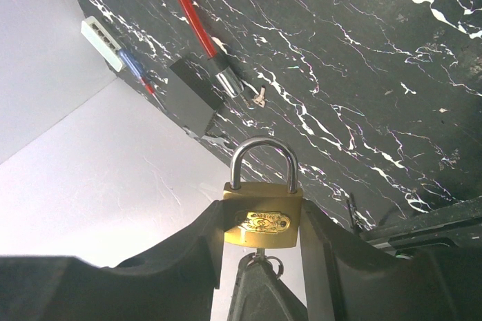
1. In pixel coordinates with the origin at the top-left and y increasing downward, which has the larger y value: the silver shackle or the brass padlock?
The brass padlock.
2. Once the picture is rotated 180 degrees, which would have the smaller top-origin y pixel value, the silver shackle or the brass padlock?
The brass padlock.
